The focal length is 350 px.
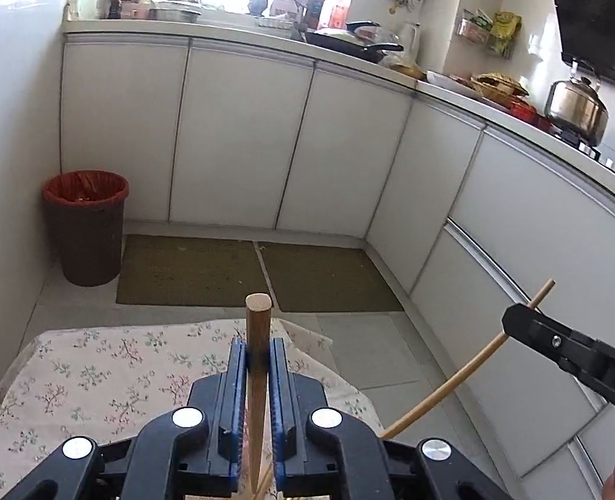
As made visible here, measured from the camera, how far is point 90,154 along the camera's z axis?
0.983 metres

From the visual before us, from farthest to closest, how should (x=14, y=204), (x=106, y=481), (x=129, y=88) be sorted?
(x=129, y=88) → (x=14, y=204) → (x=106, y=481)

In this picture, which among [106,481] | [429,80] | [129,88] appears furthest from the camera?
[429,80]

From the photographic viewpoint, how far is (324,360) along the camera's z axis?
3.250ft

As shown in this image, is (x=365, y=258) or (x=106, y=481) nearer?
(x=106, y=481)

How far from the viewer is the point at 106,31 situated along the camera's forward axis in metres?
0.782

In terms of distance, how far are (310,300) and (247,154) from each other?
54.3 centimetres

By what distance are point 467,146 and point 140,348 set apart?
101.4cm

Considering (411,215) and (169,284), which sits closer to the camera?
(169,284)

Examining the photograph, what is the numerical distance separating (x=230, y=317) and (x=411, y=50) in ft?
4.793

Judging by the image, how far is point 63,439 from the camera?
0.351 metres

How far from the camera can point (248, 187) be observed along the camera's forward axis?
124.0 cm

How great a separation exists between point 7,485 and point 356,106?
1.350 m

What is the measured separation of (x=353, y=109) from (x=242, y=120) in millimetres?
389

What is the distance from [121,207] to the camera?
0.919 m

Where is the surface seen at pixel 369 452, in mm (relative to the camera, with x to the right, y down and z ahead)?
(15, 44, 68)

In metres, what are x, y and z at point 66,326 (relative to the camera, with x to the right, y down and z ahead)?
(-0.657, 0.211, 0.795)

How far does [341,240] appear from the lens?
1.529 metres

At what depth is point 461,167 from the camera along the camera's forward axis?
1.005 metres

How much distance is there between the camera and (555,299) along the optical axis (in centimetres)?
68.2

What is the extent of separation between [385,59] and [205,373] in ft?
4.521

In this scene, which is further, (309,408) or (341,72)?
(341,72)

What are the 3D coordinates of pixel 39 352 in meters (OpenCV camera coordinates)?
(-0.432, 0.167, 0.439)
